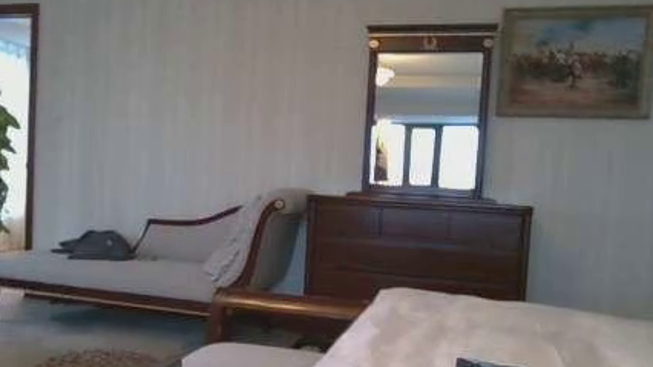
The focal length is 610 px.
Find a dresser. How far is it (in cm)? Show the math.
Position in the image: (371, 243)
Edge pixels: (306, 244), (527, 253)
Apparent size = √((527 − 306)² + (253 − 244)²) = 221 px
Actual size ≈ 110.4 cm
Distance from the camera = focal length × actual size / apparent size = 610 × 110.4 / 221 = 304.7 cm
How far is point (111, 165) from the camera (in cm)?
395.5
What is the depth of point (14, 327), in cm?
332.2
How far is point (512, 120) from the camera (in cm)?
333.2
